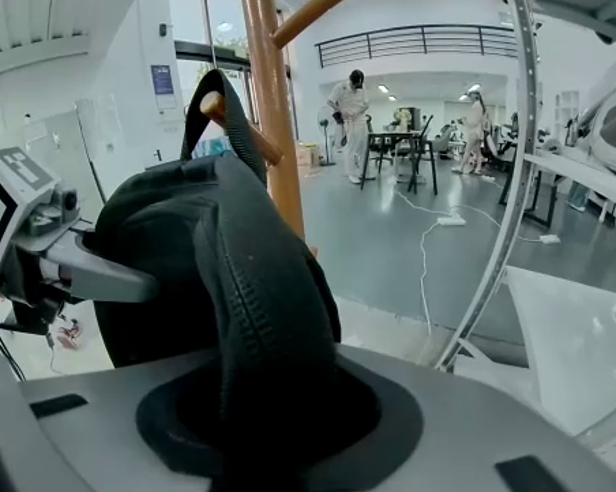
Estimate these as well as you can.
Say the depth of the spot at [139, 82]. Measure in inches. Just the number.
66.3
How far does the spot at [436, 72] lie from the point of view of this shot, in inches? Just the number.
151.9
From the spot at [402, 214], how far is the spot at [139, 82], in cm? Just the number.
355.7
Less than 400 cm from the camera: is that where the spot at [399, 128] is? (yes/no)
Yes
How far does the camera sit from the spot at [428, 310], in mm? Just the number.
914
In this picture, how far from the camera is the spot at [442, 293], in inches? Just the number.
39.0
